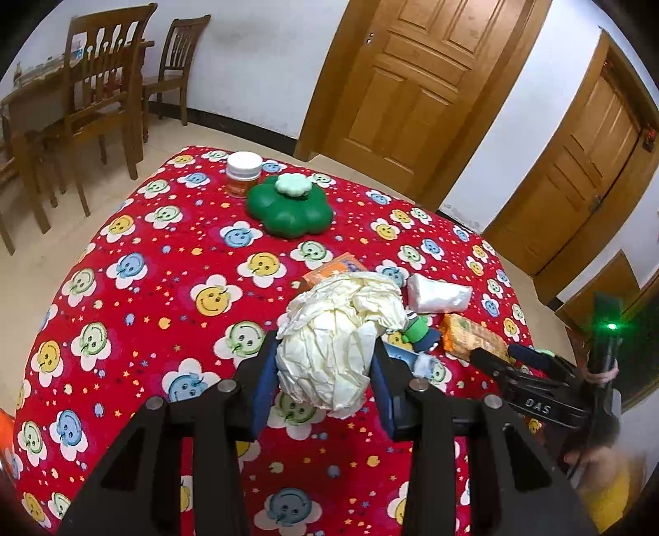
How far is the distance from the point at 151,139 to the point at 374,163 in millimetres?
1586

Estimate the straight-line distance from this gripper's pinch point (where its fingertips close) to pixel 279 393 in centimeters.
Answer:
6.1

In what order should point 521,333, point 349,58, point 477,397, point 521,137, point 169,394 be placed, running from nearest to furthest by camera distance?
point 169,394 < point 477,397 < point 521,333 < point 521,137 < point 349,58

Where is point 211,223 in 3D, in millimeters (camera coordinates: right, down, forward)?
(-114, -49, 230)

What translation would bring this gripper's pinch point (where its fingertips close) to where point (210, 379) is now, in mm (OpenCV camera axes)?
(-77, 35, 14)

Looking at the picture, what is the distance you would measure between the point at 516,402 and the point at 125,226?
1.227ft

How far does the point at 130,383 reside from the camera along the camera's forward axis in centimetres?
11.9

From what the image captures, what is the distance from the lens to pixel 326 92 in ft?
4.001

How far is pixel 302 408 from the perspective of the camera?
0.499 ft

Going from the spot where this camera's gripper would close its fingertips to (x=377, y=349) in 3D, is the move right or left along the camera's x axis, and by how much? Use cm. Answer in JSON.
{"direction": "right", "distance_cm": 2.1}

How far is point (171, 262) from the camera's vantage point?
187 mm

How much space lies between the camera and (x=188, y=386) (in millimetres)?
135

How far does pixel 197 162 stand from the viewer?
290 millimetres

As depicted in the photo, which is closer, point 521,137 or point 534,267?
point 521,137

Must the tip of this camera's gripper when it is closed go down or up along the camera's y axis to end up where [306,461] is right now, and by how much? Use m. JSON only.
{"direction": "down", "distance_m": 0.085}

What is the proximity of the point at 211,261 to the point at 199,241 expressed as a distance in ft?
0.089

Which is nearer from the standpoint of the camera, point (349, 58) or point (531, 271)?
point (349, 58)

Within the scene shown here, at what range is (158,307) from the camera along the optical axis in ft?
0.525

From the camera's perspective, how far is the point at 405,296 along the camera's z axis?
24.5 cm

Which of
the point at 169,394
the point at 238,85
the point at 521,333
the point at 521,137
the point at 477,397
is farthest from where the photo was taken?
the point at 238,85

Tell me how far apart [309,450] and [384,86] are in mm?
1701

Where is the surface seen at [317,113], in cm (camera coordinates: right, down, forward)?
(-5.7, -95.4, 130.6)

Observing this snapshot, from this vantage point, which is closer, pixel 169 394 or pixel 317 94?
pixel 169 394

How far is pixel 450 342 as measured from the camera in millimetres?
208

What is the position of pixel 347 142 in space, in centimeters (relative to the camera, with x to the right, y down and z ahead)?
(14.2, -88.2, 155.3)

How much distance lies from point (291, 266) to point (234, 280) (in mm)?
54

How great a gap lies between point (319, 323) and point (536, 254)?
2268mm
